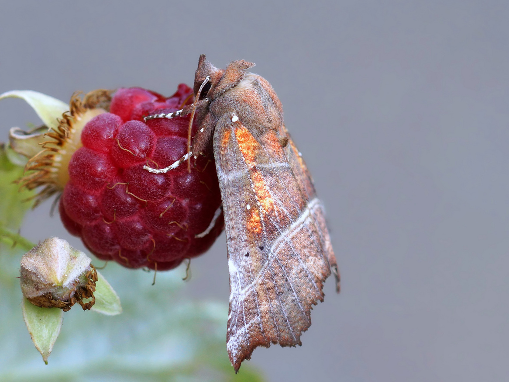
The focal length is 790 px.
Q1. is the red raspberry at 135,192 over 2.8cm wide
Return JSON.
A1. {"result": false}

